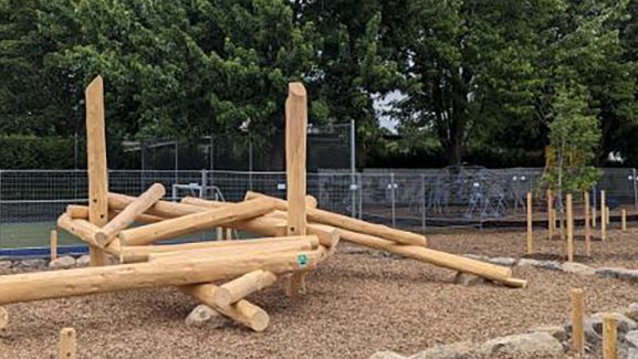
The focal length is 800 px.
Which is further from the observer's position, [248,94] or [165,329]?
[248,94]

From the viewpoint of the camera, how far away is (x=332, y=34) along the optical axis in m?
20.1

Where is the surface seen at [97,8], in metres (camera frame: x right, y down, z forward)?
(-5.63, -4.37, 19.94)

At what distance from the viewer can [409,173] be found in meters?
23.4

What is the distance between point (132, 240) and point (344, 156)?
9.14 meters

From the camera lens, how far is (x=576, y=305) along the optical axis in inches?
286

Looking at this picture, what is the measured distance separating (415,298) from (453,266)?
118cm

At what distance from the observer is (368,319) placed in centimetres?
883

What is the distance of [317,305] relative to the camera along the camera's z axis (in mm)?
9735

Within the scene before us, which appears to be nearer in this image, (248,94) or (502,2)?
(248,94)

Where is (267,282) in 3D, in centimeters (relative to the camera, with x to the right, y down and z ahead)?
(-56, 108, 853)

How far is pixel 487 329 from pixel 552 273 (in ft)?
15.8

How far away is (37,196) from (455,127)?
15.1 meters

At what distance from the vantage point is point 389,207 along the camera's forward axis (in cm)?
2292

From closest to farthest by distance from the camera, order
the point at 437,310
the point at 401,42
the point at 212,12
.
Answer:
the point at 437,310 < the point at 212,12 < the point at 401,42

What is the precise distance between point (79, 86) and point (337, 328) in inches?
935

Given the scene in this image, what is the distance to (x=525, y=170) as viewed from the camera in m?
26.4

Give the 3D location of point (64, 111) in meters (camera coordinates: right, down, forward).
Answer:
(-9.63, -2.59, 29.68)

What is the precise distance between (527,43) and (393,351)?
1916 centimetres

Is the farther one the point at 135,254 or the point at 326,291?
the point at 326,291

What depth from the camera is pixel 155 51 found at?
1921 cm

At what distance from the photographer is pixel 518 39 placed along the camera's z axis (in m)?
24.8

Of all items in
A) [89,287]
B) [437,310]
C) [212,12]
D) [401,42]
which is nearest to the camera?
[89,287]
